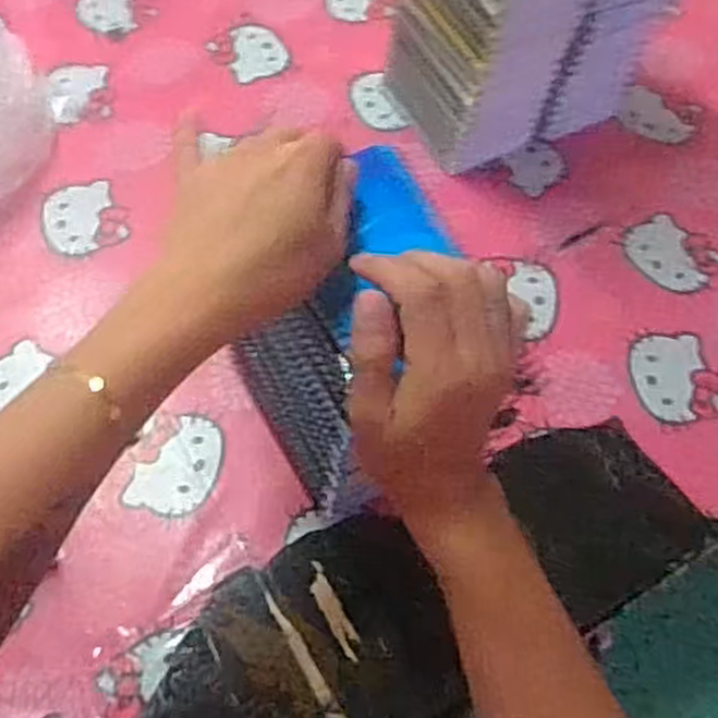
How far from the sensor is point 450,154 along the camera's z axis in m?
0.79

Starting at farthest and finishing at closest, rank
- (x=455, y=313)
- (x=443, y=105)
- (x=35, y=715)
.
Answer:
(x=443, y=105) → (x=35, y=715) → (x=455, y=313)

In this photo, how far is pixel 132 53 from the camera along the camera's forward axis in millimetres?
849

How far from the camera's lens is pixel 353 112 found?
83.3cm

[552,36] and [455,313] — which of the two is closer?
[455,313]

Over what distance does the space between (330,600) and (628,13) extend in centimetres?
54.4

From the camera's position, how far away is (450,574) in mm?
432

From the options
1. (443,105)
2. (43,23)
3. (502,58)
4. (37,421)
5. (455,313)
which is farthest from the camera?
(43,23)

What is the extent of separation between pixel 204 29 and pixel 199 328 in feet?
2.03

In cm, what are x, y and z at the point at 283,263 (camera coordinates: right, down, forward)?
(-3.5, -4.4, 38.0)

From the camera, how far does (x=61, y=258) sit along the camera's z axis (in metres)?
0.72

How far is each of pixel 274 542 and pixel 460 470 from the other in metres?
0.25

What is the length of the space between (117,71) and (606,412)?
0.57 m

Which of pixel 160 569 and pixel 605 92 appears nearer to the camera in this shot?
pixel 160 569

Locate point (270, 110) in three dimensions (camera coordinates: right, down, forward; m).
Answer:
(-0.090, -0.251, 0.832)

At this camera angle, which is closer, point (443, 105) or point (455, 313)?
point (455, 313)

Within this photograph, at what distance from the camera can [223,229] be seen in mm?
378

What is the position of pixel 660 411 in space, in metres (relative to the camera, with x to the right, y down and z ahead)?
(0.243, 0.041, 0.711)

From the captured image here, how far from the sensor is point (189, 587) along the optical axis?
602 mm

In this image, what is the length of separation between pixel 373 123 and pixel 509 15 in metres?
0.21

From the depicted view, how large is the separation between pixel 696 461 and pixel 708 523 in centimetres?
4.8

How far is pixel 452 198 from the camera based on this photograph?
2.595 ft

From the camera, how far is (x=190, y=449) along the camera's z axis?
645 mm
